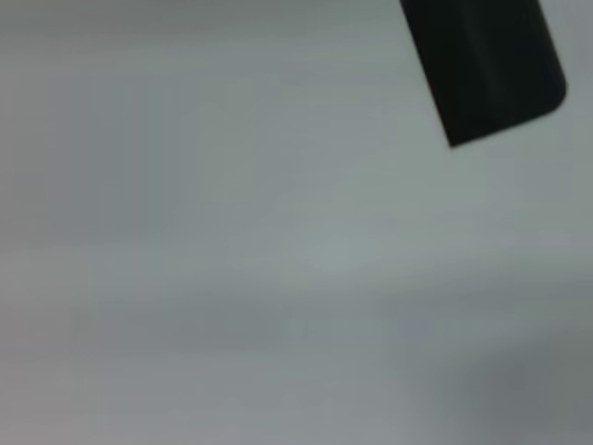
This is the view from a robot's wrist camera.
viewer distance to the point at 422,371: 0.20 m
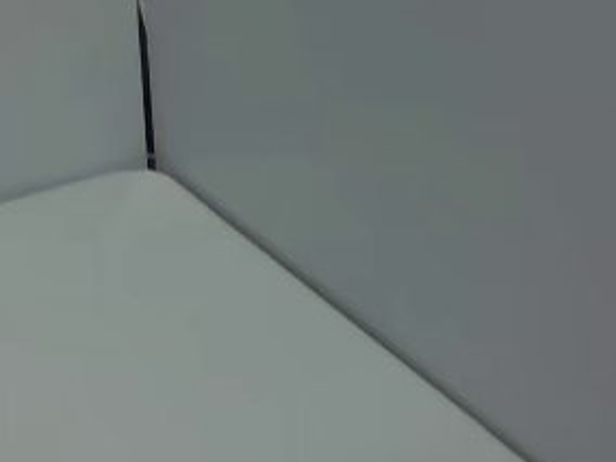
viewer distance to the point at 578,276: 0.47 m
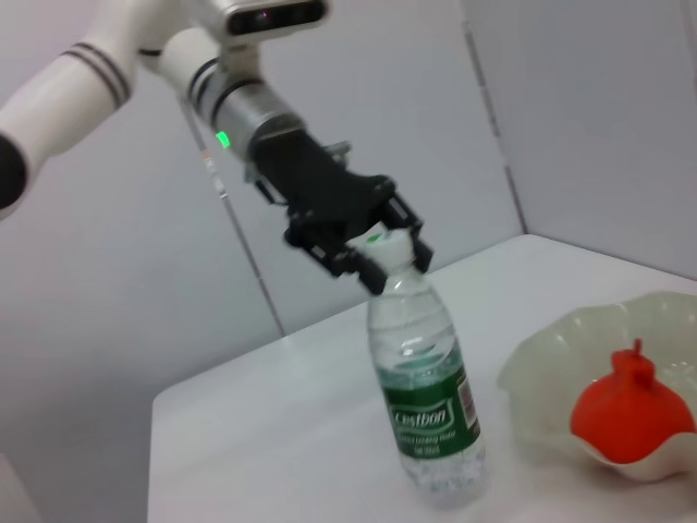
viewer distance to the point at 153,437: 0.79 m
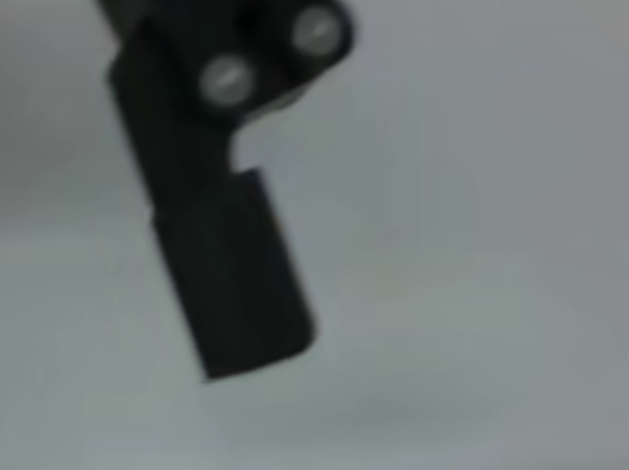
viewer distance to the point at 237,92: 0.12 m
